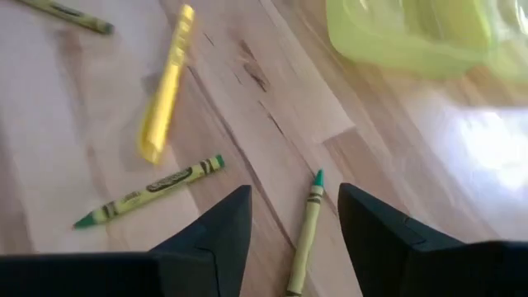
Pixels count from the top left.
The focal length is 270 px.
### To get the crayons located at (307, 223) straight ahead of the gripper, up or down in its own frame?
Down

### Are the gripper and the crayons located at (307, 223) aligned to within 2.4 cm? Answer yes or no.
No

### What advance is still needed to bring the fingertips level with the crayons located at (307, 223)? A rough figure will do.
0.05 m

